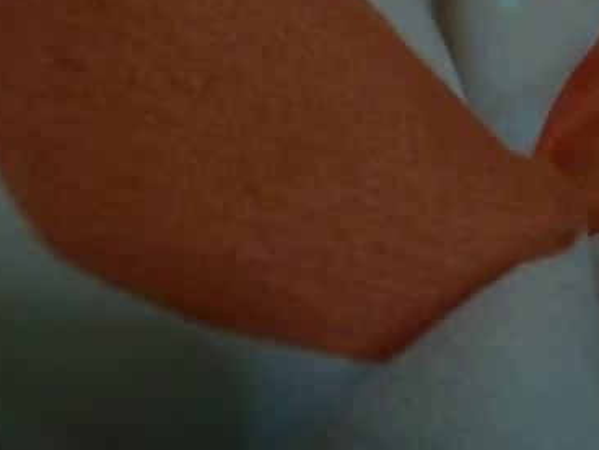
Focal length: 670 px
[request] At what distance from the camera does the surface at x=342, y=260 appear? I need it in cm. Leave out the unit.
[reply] 6.3
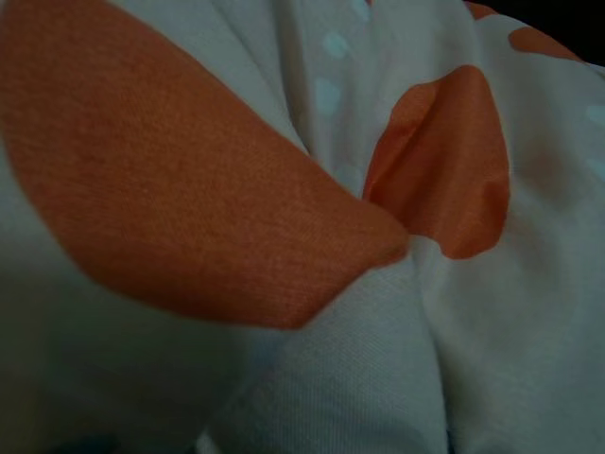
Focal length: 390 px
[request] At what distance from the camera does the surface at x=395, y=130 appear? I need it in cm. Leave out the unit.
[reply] 9.4
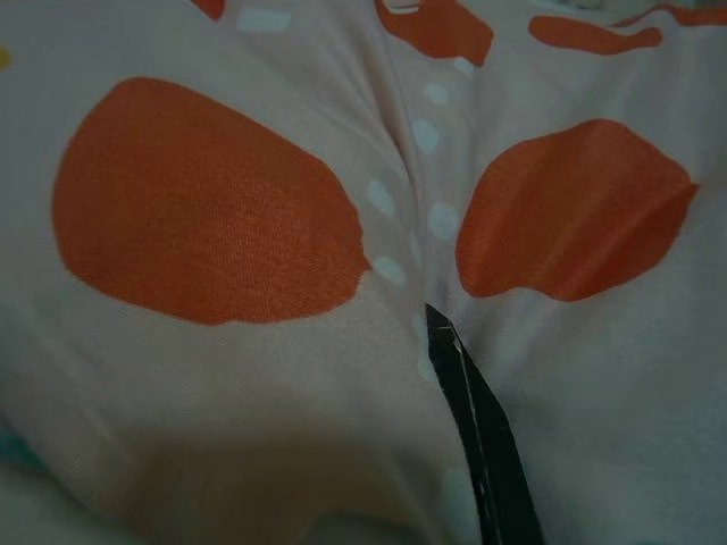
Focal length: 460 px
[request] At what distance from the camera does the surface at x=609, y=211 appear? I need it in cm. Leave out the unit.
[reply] 9.7
